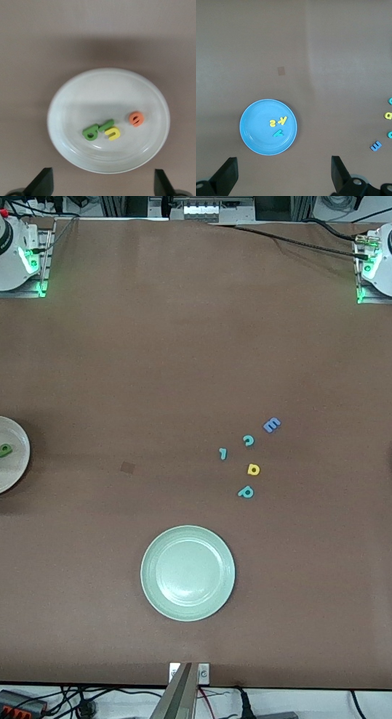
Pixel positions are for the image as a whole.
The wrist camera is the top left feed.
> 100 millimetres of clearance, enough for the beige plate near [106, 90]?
nope
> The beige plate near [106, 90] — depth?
11.1 inches
